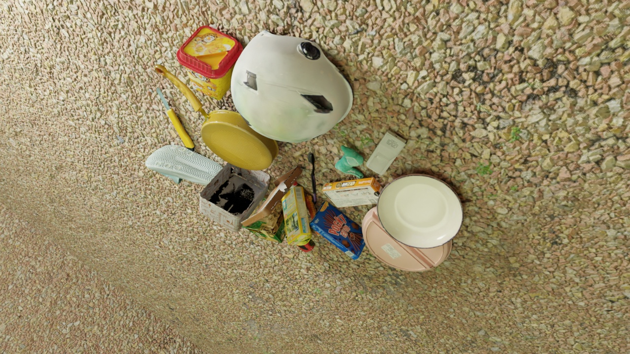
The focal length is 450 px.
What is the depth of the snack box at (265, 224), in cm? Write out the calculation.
Edge pixels: (279, 201), (279, 242)
Real span ≈ 12.2 cm
Span in the image = 242 - 201 = 41 px
Depth = focal length · real span / span in the image = 450 · 12.2 / 41 = 133.9 cm
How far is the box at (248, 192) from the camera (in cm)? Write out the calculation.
Edge pixels: (227, 228), (299, 166)
Real span ≈ 25.3 cm
Span in the image = √((299 - 227)² + (228 - 166)²) = 95 px
Depth = focal length · real span / span in the image = 450 · 25.3 / 95 = 119.8 cm
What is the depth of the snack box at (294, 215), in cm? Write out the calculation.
Edge pixels: (292, 186), (299, 245)
Real span ≈ 16.2 cm
Span in the image = √((299 - 292)² + (245 - 186)²) = 59 px
Depth = focal length · real span / span in the image = 450 · 16.2 / 59 = 123.6 cm
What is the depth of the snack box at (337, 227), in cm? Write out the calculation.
Edge pixels: (316, 213), (364, 247)
Real span ≈ 15.7 cm
Span in the image = √((364 - 316)² + (247 - 213)²) = 59 px
Depth = focal length · real span / span in the image = 450 · 15.7 / 59 = 119.7 cm
